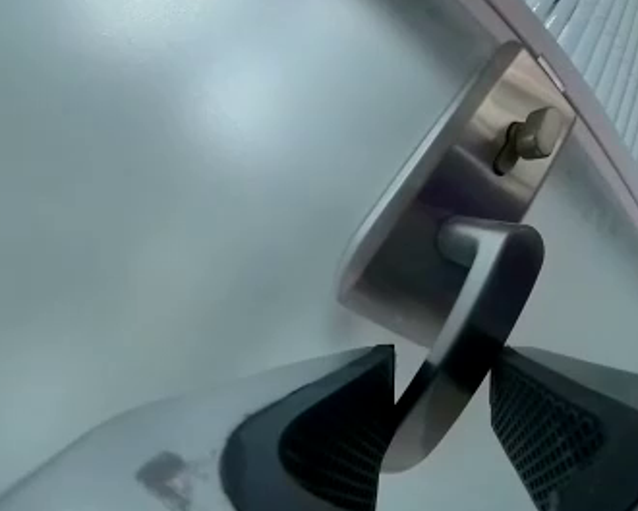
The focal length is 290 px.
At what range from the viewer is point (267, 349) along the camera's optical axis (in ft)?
0.631

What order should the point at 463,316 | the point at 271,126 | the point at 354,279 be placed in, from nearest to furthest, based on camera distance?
the point at 463,316
the point at 354,279
the point at 271,126

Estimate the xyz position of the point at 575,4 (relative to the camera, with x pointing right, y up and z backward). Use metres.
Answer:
(0.237, 0.258, -0.149)

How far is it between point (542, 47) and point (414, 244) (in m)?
0.186

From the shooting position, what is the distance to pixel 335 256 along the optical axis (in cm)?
18.4

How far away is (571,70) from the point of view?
140 millimetres

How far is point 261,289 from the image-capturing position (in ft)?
0.608

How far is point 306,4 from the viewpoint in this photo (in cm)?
15.4

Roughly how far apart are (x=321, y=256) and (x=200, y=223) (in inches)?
2.86

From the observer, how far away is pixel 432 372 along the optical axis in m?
0.090

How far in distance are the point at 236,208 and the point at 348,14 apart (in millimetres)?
141

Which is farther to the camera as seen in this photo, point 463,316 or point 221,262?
point 221,262

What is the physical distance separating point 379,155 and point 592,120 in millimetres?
185

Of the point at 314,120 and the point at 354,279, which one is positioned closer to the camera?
the point at 354,279

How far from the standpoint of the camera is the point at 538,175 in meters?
0.107

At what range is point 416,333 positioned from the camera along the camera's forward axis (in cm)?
13.1

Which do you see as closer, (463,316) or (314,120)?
(463,316)

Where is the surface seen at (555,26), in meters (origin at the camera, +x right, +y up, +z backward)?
(0.201, 0.215, -0.156)

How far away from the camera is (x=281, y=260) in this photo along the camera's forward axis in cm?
18.3

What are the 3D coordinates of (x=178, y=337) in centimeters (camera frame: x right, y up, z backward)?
(-8.5, -4.9, -18.4)

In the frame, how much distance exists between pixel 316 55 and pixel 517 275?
6.64 inches

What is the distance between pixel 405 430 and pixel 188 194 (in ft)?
0.519

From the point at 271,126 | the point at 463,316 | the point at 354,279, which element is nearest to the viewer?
the point at 463,316
